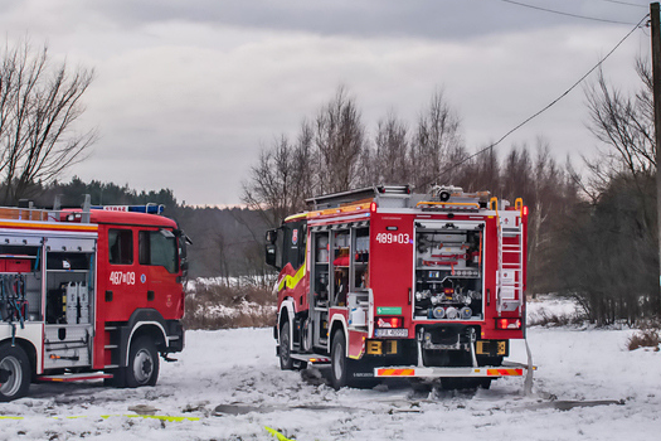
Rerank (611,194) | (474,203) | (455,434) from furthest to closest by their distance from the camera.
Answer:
1. (611,194)
2. (474,203)
3. (455,434)

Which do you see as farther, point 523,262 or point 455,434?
point 523,262

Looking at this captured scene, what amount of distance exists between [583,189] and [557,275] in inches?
114

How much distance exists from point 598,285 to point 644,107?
18.2ft

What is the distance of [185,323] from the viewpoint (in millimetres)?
34939

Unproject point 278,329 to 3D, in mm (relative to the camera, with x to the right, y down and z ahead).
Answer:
(-916, 1957, 19239)

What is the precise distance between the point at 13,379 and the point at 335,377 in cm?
466

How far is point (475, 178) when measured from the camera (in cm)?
4971

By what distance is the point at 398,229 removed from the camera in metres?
15.5

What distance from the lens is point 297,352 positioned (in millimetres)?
18074

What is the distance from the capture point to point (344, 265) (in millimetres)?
16629

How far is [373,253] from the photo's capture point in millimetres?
15343

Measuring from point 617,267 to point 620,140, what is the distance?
12.2ft

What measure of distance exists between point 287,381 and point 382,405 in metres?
3.79

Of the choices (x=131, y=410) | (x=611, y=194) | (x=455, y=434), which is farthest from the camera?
(x=611, y=194)

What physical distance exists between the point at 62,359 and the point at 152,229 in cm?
251

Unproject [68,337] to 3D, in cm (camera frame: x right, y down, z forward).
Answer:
(-383, 171, 1590)

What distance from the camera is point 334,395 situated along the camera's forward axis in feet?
51.0

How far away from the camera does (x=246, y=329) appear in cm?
3207

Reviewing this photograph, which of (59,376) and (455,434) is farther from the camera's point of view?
(59,376)

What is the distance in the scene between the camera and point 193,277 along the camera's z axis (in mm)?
51125

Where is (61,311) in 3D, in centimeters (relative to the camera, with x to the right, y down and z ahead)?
(-397, 135, 1603)
